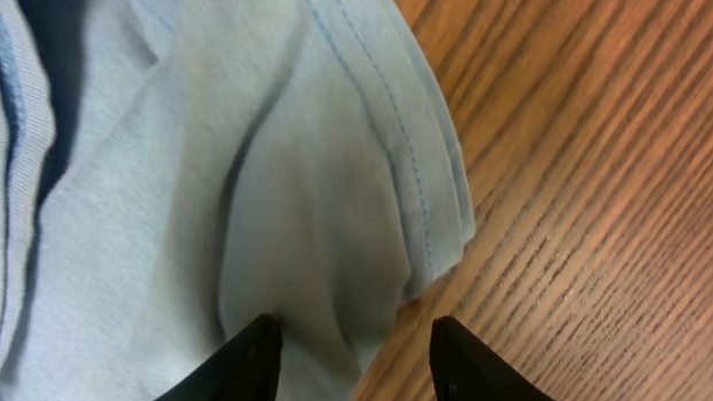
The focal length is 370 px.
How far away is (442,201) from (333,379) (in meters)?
0.063

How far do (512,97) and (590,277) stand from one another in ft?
0.182

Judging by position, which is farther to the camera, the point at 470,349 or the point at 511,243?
the point at 511,243

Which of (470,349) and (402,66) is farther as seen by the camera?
(402,66)

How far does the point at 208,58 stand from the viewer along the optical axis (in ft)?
0.300

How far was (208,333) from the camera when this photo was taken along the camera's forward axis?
10.5 cm

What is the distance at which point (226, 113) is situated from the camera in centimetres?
9.4

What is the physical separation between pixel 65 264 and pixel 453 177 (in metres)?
0.113

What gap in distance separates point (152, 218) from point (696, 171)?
146mm

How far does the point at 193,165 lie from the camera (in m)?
0.097

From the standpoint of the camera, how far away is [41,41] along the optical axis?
0.300 feet

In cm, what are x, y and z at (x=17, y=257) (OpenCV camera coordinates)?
(-9.7, 1.6, 10.4)

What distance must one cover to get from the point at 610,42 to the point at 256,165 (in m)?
0.094

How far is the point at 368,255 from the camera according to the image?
10.3cm

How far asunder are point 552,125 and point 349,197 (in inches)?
2.20

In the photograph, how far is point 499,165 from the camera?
98mm

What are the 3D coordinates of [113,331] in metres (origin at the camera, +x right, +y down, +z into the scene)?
(-0.072, 0.039, 0.109)

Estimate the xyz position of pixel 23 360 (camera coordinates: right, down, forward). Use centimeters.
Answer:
(-10.2, 4.9, 11.2)

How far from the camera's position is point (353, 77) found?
0.307 ft

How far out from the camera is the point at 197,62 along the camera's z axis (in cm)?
9.2
